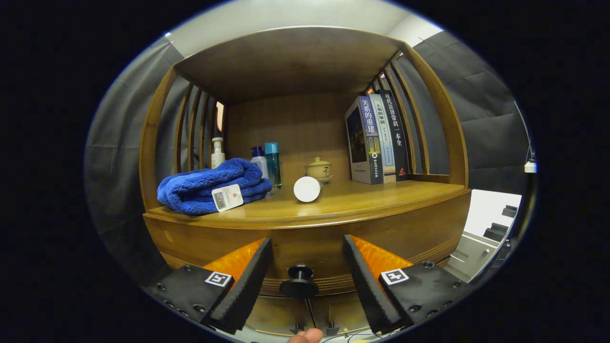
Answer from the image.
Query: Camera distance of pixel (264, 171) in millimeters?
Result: 424 mm
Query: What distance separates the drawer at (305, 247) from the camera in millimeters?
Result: 155 mm
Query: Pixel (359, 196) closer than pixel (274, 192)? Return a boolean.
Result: true
